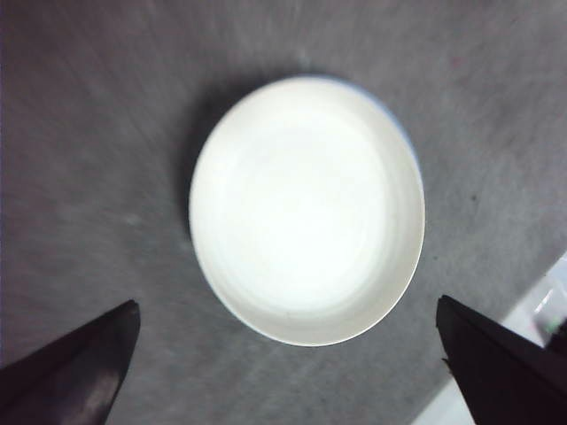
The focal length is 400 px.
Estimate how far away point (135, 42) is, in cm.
29.6
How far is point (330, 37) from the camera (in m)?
0.349
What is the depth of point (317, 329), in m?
0.330
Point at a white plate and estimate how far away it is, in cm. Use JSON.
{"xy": [307, 207], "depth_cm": 34.1}
